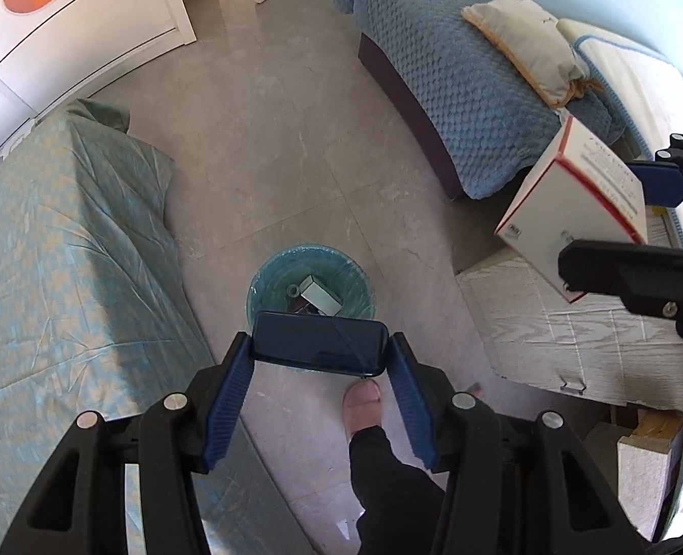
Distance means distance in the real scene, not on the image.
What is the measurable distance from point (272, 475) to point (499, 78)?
114.8cm

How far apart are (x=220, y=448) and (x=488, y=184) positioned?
2.352ft

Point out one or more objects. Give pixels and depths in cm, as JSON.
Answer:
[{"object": "bin", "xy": [312, 287], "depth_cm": 75.8}]

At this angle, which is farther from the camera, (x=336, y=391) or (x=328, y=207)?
(x=328, y=207)

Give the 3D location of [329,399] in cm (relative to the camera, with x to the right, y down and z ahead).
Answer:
(-3.0, 33.3, 81.0)

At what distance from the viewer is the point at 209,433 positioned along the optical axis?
0.066m

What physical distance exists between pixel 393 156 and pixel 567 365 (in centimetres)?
76.6

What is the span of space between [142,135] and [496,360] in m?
1.372

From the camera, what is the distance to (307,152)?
907 millimetres

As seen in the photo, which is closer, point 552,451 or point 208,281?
point 552,451

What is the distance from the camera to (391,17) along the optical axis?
0.614m

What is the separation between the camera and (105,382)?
36.0 cm

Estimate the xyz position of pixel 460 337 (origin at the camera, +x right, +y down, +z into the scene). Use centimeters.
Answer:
(35.2, 17.8, 87.0)

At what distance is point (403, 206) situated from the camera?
0.908 m

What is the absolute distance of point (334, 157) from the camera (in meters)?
0.912

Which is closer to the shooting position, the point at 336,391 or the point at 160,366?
the point at 160,366

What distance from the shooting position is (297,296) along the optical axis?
0.769 m

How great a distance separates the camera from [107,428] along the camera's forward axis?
0.190ft
